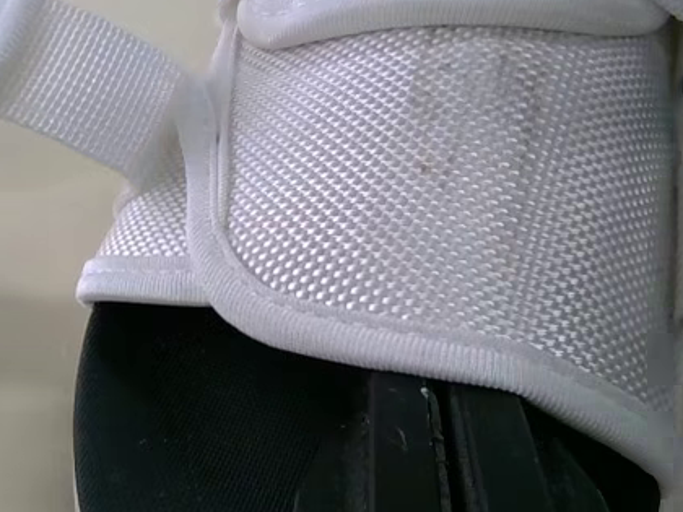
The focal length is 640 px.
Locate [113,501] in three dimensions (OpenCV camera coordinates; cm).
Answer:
(-3.1, 3.4, 8.7)

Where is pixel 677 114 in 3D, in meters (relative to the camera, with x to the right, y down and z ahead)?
(0.052, -0.022, 0.100)

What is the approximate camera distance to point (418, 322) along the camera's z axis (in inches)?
2.86

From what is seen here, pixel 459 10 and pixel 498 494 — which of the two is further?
pixel 459 10

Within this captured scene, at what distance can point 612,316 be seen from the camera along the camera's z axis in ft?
0.262

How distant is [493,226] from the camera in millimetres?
79

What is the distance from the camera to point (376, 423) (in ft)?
0.216

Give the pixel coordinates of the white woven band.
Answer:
(443, 195)

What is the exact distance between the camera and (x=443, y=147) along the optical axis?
84 mm

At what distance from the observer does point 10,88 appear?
97 mm

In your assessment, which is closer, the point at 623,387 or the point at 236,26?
the point at 623,387

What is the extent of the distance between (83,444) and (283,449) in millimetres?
29

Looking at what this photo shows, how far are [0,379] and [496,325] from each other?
0.333 ft

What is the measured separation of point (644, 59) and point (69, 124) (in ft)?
0.284

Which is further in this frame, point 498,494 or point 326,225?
point 326,225

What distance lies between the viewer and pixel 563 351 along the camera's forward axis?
7.3 centimetres

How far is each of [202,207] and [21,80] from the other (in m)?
0.033

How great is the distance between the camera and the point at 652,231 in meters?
0.089
